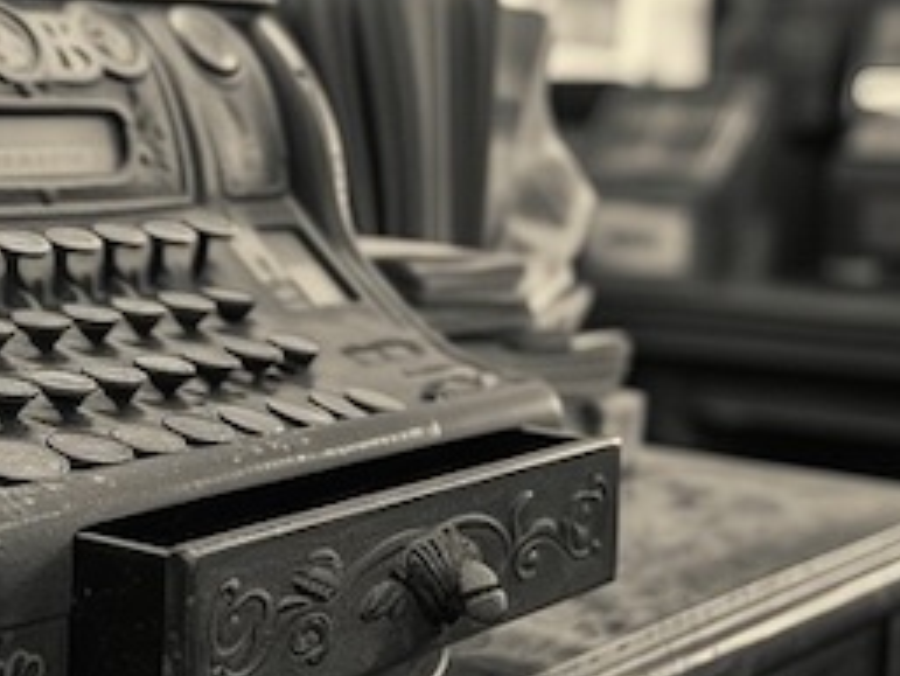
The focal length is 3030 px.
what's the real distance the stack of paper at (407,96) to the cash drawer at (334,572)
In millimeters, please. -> 556 mm
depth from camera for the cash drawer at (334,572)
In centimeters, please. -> 112.6 cm
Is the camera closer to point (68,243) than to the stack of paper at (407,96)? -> Yes
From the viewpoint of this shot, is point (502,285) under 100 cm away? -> No
